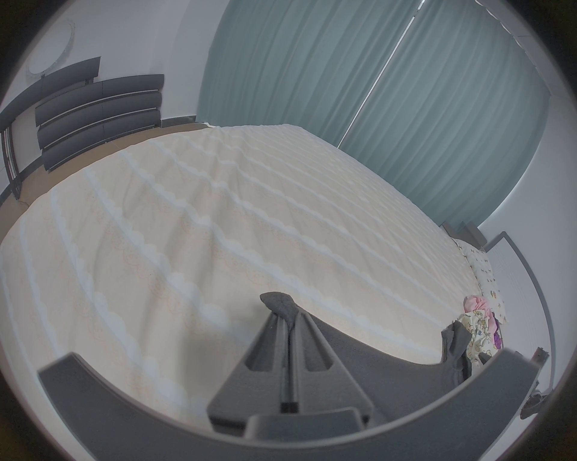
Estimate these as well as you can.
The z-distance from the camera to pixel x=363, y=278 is 23.2cm.
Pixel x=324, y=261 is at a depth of 22.3cm.
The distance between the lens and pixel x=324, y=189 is 38.7cm.
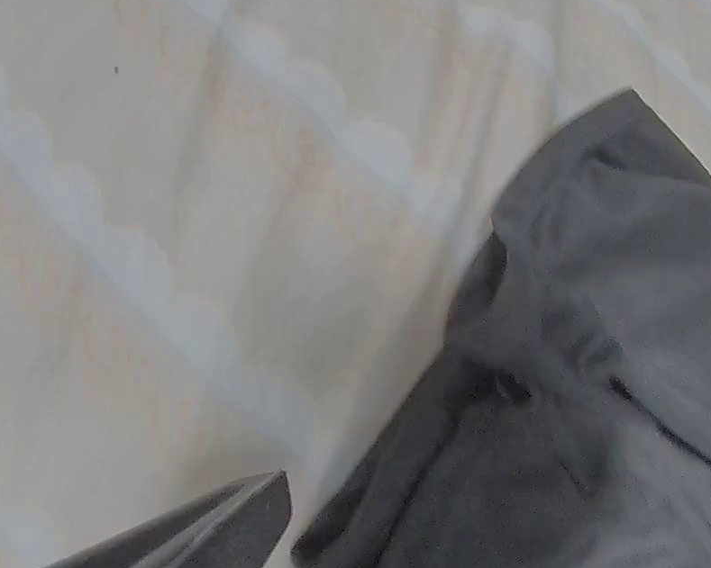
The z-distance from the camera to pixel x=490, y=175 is 14.8cm.
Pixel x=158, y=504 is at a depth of 11.9cm.
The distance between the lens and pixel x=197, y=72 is 14.7cm.
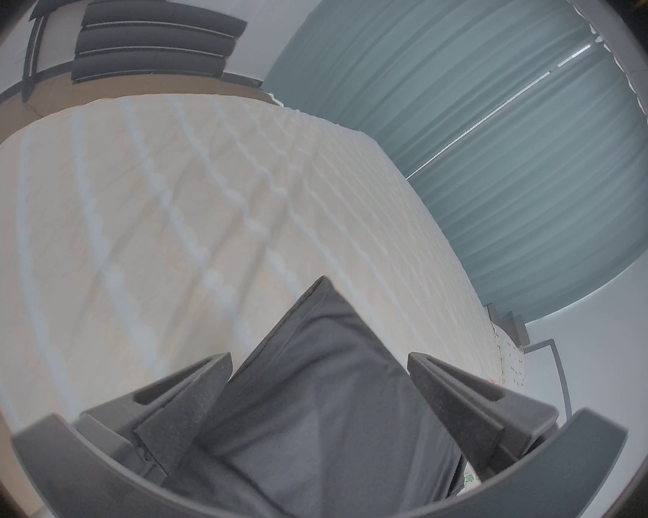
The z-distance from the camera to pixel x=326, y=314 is 21.1cm.
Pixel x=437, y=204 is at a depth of 127.4cm.
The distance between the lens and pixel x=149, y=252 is 12.9cm.
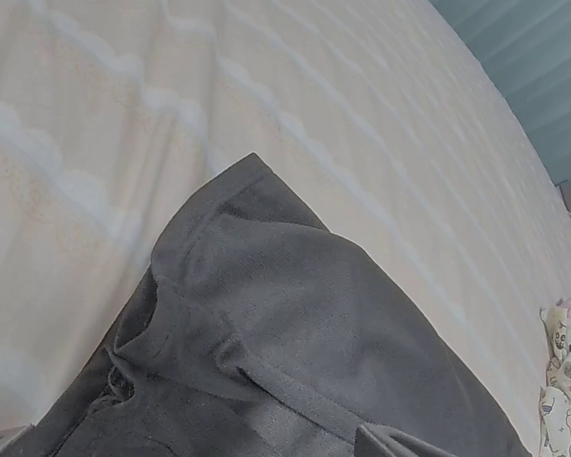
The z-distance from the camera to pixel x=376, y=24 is 49.0cm.
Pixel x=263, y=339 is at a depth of 16.1cm.
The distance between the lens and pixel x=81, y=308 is 12.0cm.
